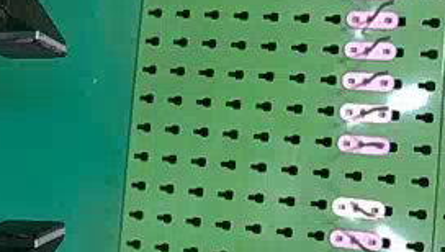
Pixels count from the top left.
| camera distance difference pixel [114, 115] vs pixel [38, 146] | 0.176 m |
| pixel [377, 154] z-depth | 0.577 m |
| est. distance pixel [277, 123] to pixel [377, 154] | 0.169 m |
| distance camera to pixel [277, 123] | 0.601 m |
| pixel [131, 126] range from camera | 0.634 m |
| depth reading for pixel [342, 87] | 0.592 m |
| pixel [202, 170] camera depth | 0.611 m |
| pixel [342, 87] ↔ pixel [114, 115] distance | 0.380 m |
